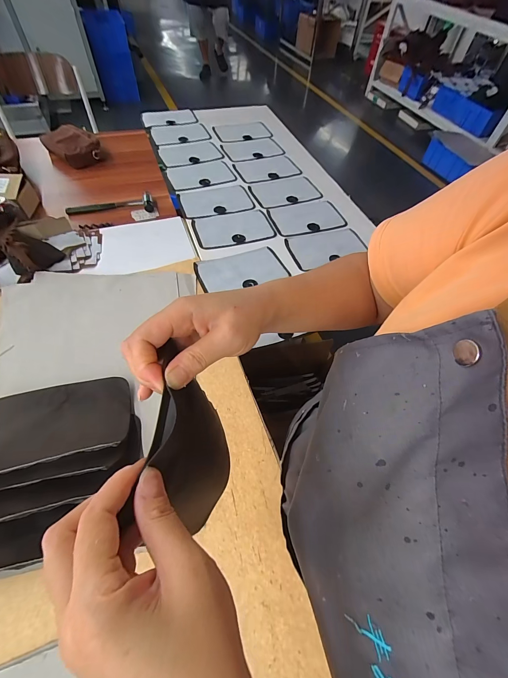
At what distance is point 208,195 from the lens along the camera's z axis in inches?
35.54

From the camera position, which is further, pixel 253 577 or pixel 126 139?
pixel 126 139

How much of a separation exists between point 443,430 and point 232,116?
140.8 centimetres

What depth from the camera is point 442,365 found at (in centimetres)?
17.2

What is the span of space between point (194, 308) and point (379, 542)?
0.597 ft

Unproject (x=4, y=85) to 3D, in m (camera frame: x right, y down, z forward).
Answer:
(-1.118, -1.136, 1.334)

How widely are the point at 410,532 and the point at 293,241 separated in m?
0.762

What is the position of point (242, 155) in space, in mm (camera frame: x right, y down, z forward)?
(-42, -663, 1059)

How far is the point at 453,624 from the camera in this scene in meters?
0.125

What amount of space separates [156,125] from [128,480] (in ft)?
4.496

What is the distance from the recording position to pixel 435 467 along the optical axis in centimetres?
15.2

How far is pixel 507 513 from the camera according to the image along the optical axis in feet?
0.375

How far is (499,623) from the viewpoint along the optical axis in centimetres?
10.9

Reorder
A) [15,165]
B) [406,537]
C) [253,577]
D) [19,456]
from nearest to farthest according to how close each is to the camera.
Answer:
[406,537] → [253,577] → [19,456] → [15,165]

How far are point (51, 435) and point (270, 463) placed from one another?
14.56 inches

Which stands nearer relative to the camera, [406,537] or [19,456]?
[406,537]

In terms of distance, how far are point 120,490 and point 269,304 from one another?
0.168 m

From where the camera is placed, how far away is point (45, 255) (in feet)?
2.229

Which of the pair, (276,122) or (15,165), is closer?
(15,165)

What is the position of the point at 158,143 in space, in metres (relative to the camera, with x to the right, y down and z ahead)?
(-0.345, -0.709, 1.068)

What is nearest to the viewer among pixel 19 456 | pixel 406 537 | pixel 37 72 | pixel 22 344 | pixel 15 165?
pixel 406 537

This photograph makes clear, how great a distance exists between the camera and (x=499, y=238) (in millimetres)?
171

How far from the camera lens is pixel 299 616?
382 mm
